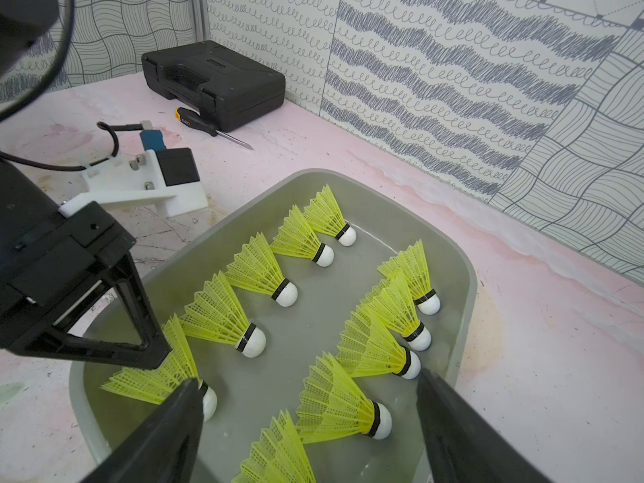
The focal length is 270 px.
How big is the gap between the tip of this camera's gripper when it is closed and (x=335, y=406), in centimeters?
13.1

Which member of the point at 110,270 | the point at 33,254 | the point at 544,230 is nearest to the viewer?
the point at 33,254

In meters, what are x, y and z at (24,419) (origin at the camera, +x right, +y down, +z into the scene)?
(-0.236, 0.132, 0.204)

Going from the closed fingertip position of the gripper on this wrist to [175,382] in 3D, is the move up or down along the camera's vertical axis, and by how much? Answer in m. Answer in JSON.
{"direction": "down", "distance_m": 0.054}

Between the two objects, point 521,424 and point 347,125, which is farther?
point 347,125

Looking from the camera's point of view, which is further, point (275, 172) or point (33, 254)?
point (275, 172)

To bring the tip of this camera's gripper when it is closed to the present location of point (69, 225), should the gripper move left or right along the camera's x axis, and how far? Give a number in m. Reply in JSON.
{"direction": "left", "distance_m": 0.115}

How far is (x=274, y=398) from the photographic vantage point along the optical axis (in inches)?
9.83

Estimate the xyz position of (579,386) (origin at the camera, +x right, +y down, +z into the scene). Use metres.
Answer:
(0.292, 0.154, 0.327)

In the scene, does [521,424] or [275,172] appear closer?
[521,424]

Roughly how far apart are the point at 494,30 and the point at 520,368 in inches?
17.46

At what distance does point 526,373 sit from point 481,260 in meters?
0.153

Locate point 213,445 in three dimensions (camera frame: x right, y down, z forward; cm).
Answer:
(-8.9, 15.6, 21.9)

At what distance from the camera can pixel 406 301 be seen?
11.53 inches

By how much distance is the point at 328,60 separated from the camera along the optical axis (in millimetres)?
571

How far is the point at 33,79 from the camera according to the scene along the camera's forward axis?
48.0 centimetres

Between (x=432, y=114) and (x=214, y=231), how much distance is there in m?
0.458

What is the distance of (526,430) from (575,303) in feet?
0.733

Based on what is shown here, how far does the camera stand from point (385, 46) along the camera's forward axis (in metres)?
0.504

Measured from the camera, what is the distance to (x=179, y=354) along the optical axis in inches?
8.51

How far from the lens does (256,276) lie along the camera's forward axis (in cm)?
28.4

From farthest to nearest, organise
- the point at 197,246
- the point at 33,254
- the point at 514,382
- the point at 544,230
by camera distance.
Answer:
the point at 544,230, the point at 514,382, the point at 197,246, the point at 33,254

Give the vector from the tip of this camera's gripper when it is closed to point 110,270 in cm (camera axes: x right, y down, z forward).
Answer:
(-12.1, -3.3, 5.7)

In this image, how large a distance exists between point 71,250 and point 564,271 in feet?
1.965

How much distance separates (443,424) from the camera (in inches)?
3.21

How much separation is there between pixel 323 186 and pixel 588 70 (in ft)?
1.300

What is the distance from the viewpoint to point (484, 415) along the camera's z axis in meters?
0.283
